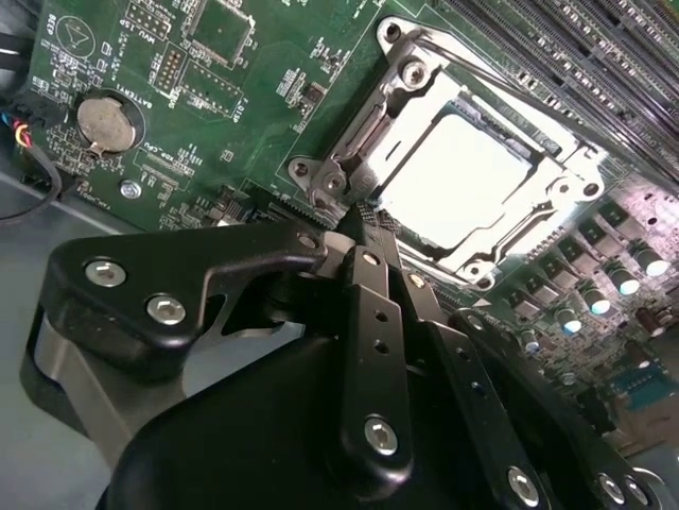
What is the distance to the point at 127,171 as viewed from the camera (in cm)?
16.3

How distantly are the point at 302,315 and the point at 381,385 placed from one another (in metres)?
0.043

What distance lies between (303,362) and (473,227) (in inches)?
4.17

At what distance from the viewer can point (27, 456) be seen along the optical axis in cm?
11.5

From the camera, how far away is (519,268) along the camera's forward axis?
0.592 ft

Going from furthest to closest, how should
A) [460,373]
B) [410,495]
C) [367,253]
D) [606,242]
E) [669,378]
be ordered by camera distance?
[669,378] > [606,242] > [367,253] > [460,373] > [410,495]

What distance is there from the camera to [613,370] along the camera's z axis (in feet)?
0.704

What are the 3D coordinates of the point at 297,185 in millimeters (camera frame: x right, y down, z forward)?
(-15, -26, 163)

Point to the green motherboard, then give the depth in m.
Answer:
(213, 129), 0.152 m

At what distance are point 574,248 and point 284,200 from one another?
0.119 metres

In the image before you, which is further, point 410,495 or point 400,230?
point 400,230

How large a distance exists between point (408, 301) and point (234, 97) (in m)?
0.092

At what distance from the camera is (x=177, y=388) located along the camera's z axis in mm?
70

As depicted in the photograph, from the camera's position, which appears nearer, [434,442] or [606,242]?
[434,442]

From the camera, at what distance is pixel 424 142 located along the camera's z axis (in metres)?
0.143

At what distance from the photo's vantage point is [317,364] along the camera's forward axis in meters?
0.080

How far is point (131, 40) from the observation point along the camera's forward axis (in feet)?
0.446

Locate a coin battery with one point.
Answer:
(106, 121)

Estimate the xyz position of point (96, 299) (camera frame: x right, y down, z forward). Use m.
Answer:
(-0.038, 0.007, 0.065)

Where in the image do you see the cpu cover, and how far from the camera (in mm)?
[367,137], 144 mm
